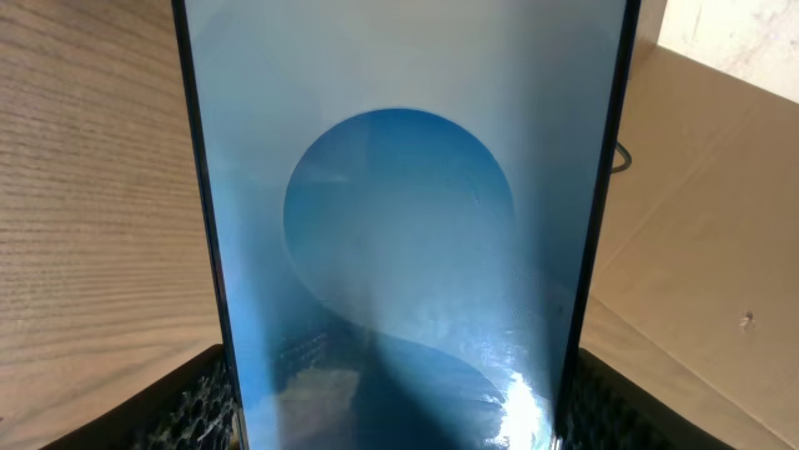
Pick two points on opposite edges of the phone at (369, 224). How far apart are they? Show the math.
Real size ≈ 7.3 cm
Endpoints: (206, 224), (598, 224)
Size in pixels = 598 - 206 = 392 px
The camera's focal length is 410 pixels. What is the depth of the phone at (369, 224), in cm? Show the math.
Distance from the camera = focal length * real size / size in pixels = 410 * 7.3 / 392 = 7.6 cm
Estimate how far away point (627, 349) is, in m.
0.668
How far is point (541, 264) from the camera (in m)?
0.078
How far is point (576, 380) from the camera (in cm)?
8.4
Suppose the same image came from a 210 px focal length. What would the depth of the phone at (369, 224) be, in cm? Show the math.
Distance from the camera = focal length * real size / size in pixels = 210 * 7.3 / 392 = 3.9 cm
